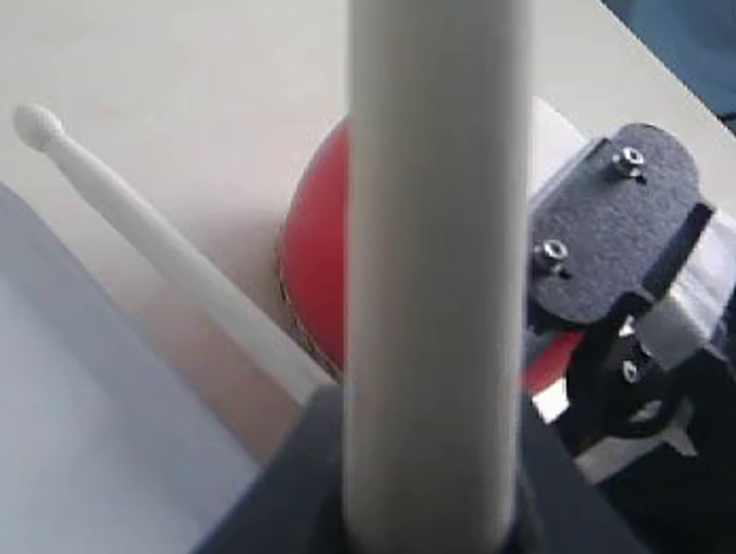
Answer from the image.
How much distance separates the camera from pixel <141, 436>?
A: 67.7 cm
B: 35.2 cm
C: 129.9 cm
B: 35.2 cm

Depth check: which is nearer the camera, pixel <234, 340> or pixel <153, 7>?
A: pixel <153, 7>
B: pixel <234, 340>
B: pixel <234, 340>

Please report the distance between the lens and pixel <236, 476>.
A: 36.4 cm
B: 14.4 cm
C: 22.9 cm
A: 36.4 cm

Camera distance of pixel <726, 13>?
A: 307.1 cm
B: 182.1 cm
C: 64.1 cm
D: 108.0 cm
B: 182.1 cm

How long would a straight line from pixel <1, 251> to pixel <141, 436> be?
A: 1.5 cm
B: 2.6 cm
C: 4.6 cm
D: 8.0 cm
D: 8.0 cm

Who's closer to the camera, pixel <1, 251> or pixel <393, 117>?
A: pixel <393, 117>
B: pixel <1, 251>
A: pixel <393, 117>

